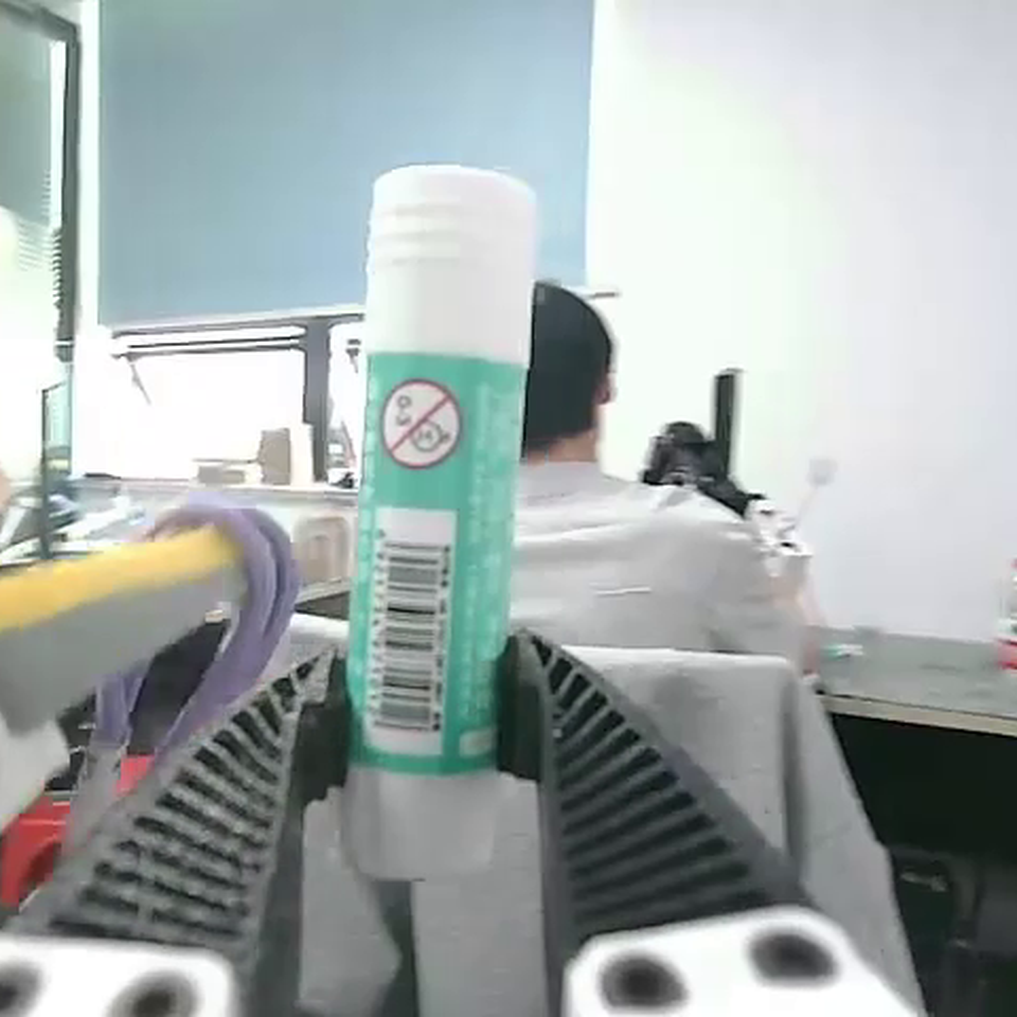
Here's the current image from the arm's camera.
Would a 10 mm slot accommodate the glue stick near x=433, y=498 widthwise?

no

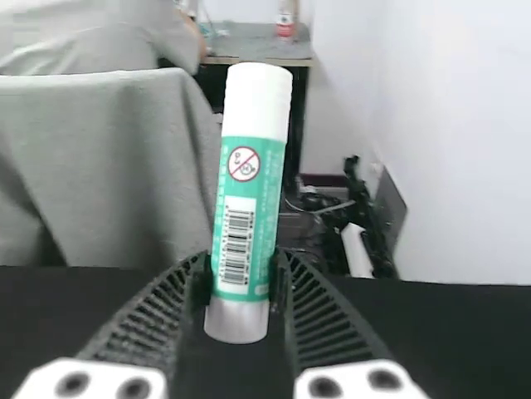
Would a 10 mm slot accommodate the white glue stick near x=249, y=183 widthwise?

no

